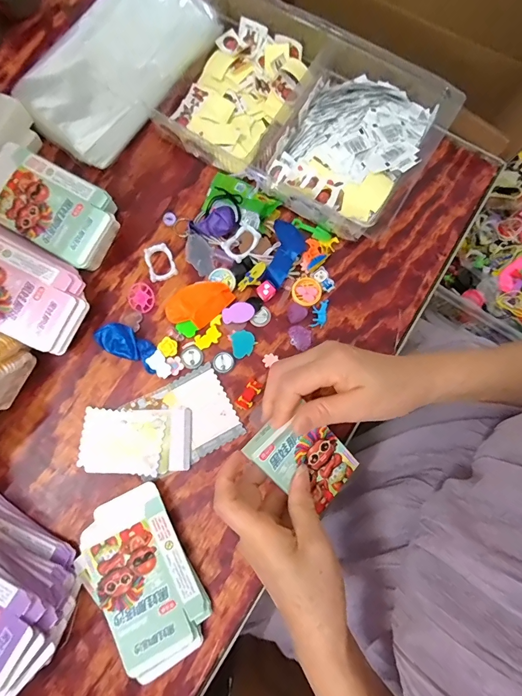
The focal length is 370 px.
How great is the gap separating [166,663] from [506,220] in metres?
0.82

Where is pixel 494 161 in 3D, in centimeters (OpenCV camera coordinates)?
(28.3, -22.7, 44.7)

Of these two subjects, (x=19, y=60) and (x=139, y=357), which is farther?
(x=19, y=60)

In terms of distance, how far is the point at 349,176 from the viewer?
396 mm

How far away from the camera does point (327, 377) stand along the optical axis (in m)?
0.29

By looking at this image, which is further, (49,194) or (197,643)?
(49,194)

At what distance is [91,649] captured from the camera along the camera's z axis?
14.16 inches

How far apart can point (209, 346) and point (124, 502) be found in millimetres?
180

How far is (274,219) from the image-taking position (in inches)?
16.88

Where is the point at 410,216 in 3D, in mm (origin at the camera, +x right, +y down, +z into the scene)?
(178, -156, 439)

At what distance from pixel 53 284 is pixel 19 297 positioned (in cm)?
3.6

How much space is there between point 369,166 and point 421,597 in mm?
391

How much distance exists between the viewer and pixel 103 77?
449 millimetres

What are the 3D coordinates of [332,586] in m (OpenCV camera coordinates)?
(0.053, 0.175, 0.270)

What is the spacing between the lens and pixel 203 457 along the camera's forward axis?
1.285ft

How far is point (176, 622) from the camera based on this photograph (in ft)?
1.14

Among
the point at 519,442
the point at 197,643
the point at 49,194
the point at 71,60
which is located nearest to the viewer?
the point at 519,442

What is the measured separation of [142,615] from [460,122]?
62.8 centimetres

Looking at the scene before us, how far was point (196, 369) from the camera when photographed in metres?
0.41

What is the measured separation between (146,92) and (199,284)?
255 mm

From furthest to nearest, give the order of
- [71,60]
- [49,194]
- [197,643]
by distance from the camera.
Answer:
[71,60] → [49,194] → [197,643]

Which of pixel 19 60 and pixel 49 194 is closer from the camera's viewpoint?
pixel 49 194

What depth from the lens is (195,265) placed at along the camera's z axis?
1.407 ft
